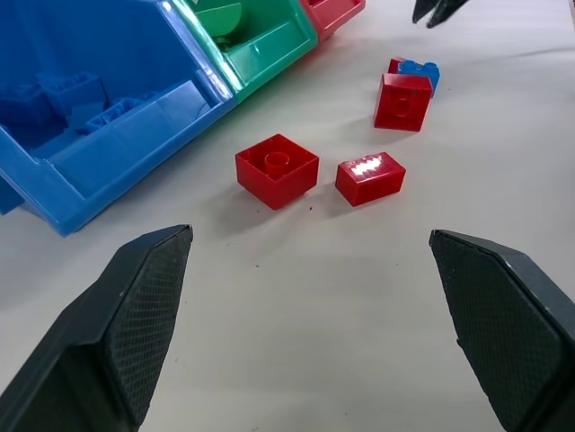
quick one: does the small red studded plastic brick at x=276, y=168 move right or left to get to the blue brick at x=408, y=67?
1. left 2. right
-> 2
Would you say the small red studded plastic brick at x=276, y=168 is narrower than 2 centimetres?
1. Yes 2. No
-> 2
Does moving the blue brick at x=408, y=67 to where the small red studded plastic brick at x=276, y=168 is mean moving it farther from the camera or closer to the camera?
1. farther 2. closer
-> 2
